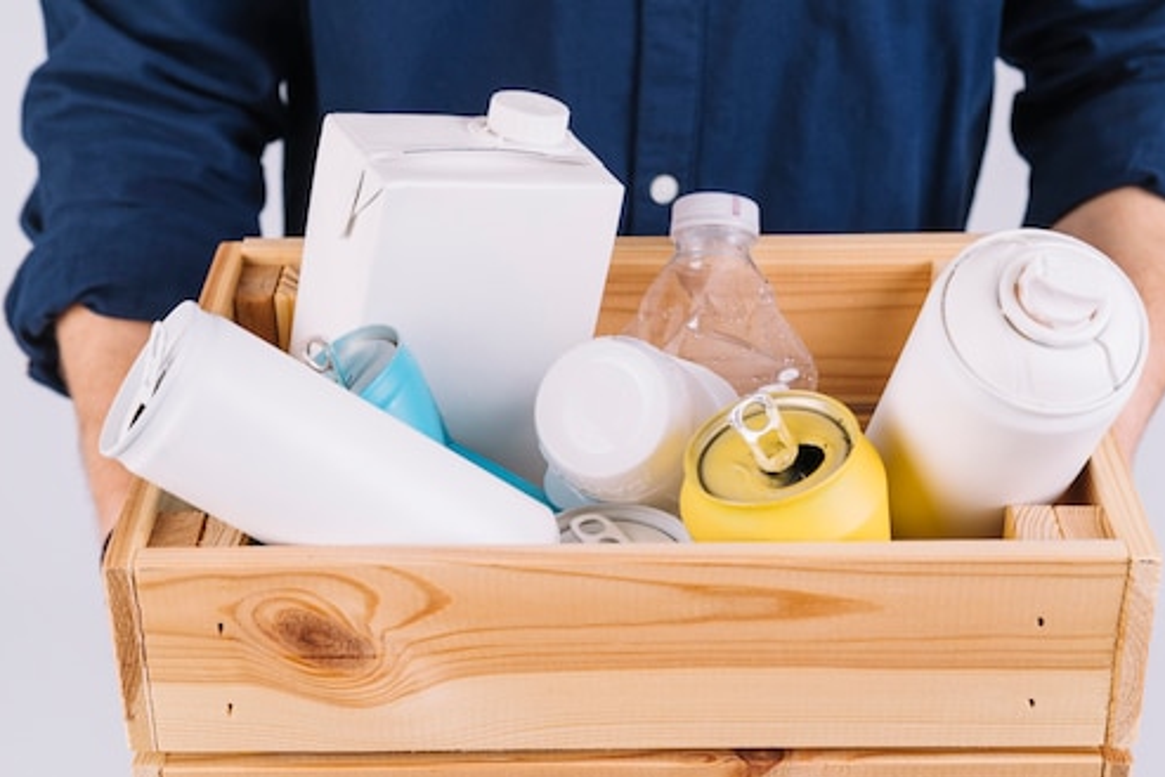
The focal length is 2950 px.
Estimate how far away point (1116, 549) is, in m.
0.918
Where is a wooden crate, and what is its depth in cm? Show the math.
Location: (636, 697)
Edge pixels: (133, 719), (1140, 676)
Apparent span = √((1140 − 133)² + (719 − 676)²) = 1008 px
True span ≈ 32.5 cm
Distance = focal length × true span / apparent span = 2950 × 32.5 / 1008 = 95.1 cm
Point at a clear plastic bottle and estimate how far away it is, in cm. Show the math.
Location: (721, 301)
Edge pixels: (677, 199), (762, 386)
Apparent span = √((762 − 677)² + (386 − 199)²) = 205 px
True span ≈ 7.5 cm
Distance = focal length × true span / apparent span = 2950 × 7.5 / 205 = 107.9 cm
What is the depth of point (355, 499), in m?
0.923
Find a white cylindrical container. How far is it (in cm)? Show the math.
Location: (294, 449)
Edge pixels: (124, 383), (554, 539)
Apparent span = √((554 − 124)² + (539 − 383)²) = 457 px
True span ≈ 14.2 cm
Distance = focal length × true span / apparent span = 2950 × 14.2 / 457 = 91.7 cm
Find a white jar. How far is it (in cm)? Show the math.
Location: (622, 421)
Edge pixels: (547, 464), (714, 374)
Apparent span = √((714 − 547)² + (464 − 374)²) = 190 px
True span ≈ 6.2 cm
Distance = focal length × true span / apparent span = 2950 × 6.2 / 190 = 96.3 cm
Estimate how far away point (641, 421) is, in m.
0.957
